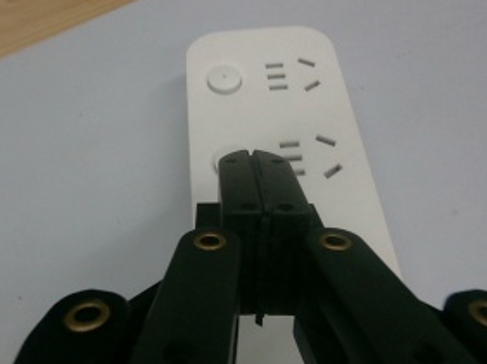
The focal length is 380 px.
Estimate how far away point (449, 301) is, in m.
0.06
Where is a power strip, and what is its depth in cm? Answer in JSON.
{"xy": [266, 90], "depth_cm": 16.3}
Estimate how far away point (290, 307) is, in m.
0.09
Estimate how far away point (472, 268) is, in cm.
15.4
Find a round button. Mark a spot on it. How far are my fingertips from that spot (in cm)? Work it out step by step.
Where the fingertips would meet: pixel (241, 184), depth ≈ 10.8 cm
Round button: pixel (223, 76), depth ≈ 16.6 cm
Forward = object depth - fingertip depth = 16.6 - 10.8 = 5.8 cm
Right of the fingertips ≈ -0.5 cm
Down from the fingertips ≈ -5.0 cm
Distance = √(forward² + right² + down²) = √(5.8² + (-0.5)² + (-5.0)²) = 7.7 cm
